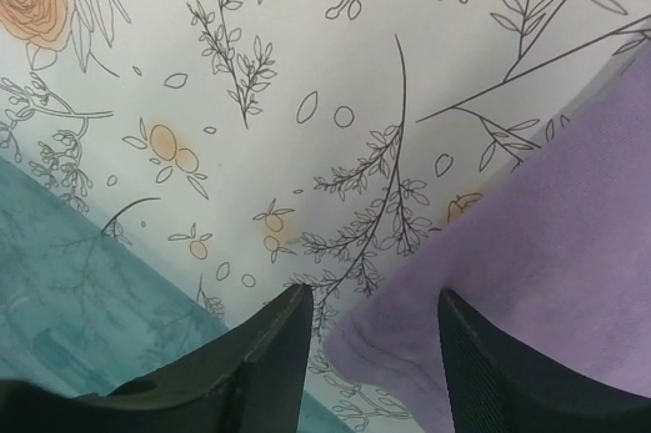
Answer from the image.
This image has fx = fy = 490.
The separation between the fingertips and the lavender cloth @ (629, 252) measures 7.2 cm.
